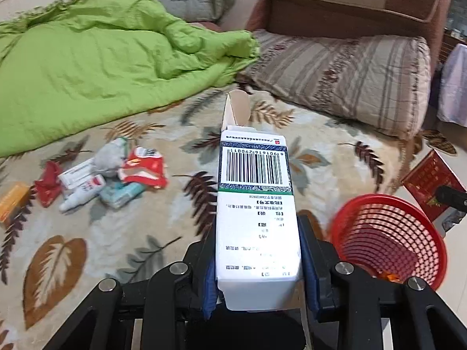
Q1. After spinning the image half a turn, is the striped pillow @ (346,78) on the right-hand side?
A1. no

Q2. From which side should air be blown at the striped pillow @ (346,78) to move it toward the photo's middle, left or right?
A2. right

